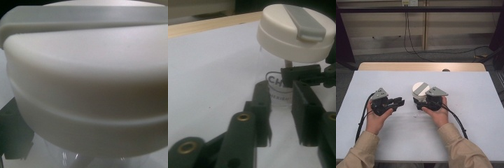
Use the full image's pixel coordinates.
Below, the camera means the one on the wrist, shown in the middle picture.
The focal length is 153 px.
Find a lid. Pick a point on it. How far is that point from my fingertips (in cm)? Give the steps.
Where the fingertips would meet: at (279, 94), depth ~ 11.4 cm
Lid: at (296, 31), depth ~ 13.0 cm
Forward = object depth - fingertip depth = 13.0 - 11.4 = 1.6 cm
Right of the fingertips ~ 1.6 cm
Down from the fingertips ~ -5.2 cm
Total distance = sqrt(forward**2 + right**2 + down**2) = sqrt(1.6**2 + 1.6**2 + (-5.2)**2) = 5.7 cm
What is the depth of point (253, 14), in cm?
53.0
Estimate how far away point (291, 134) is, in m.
0.185
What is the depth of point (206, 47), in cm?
29.1
